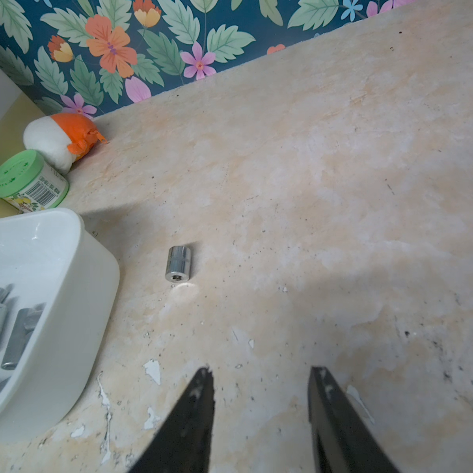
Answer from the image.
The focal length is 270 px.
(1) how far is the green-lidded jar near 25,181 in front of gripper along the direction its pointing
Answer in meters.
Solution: About 0.245 m, forward only.
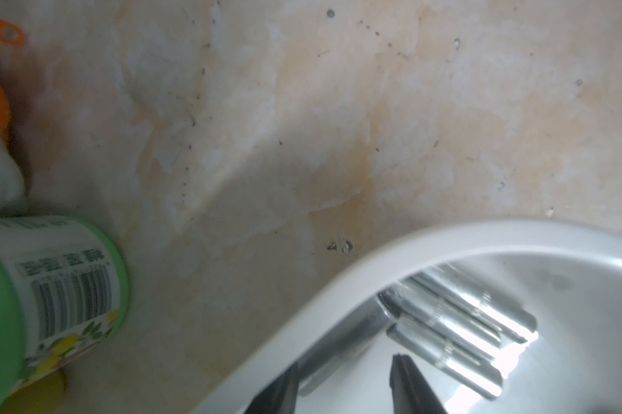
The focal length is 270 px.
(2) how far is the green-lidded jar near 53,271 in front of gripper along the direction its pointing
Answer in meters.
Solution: About 0.019 m, forward only.
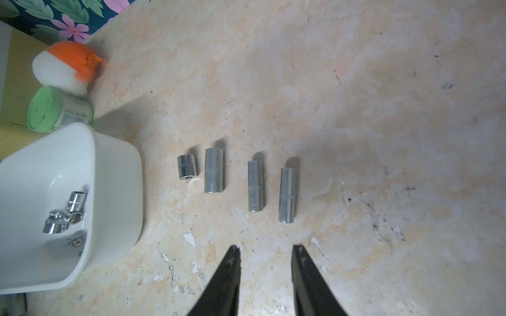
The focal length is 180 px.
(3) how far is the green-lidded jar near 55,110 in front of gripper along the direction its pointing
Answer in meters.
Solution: About 0.202 m, forward only.
